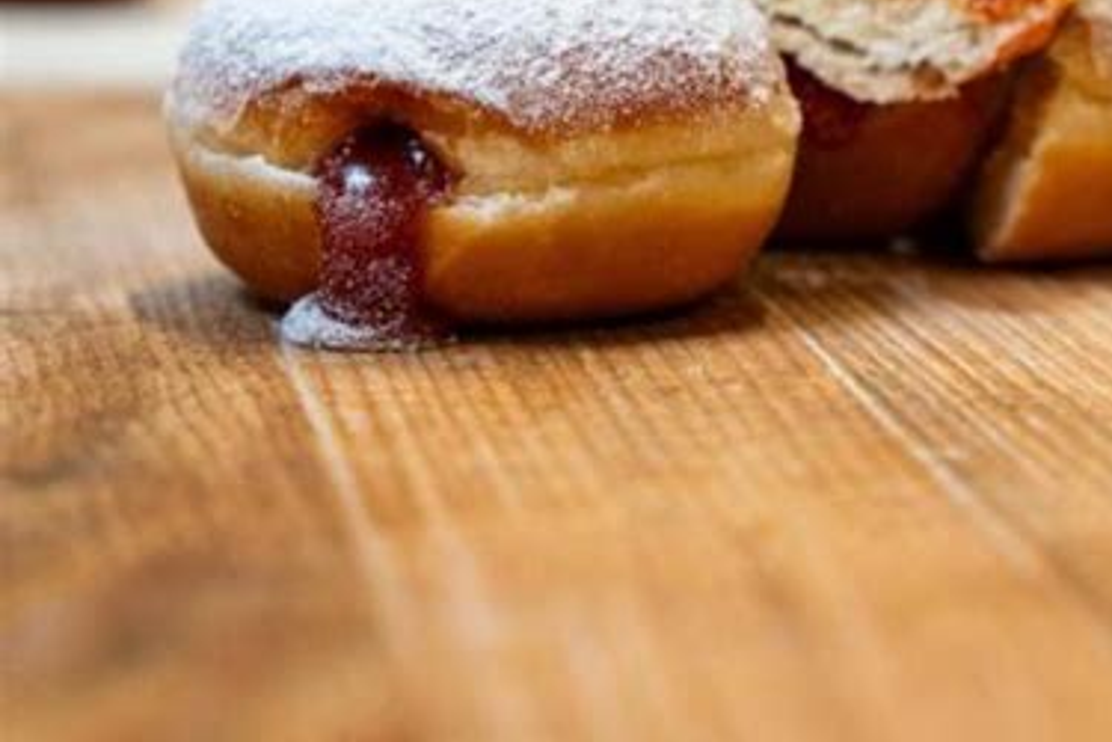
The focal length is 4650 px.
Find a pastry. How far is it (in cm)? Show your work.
Location: (478, 120)
Edge pixels: (170, 114), (793, 120)
Span in the image = √((793 - 170)² + (120 - 114)²) = 623 px
Real span ≈ 8.7 cm
Distance = focal length · real span / span in the image = 4650 · 8.7 / 623 = 64.9 cm
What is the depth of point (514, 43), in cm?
64.2
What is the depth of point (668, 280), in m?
0.658
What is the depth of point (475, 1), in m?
0.647
